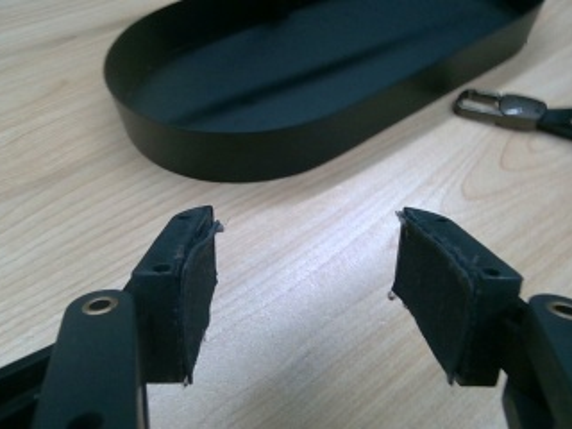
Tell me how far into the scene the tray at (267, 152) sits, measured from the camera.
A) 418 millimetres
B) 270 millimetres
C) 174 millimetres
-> C
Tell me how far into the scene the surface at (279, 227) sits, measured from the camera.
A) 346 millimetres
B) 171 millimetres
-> B
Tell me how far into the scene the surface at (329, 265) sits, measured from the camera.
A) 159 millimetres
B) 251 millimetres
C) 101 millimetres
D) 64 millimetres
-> A
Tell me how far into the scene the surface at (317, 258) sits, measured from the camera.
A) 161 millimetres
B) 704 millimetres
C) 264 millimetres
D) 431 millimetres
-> A
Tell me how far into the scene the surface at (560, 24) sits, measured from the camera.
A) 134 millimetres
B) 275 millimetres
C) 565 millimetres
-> B
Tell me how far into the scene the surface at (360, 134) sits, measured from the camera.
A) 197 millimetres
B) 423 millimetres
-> A
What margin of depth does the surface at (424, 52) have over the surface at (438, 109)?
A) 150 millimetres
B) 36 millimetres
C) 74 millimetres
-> B
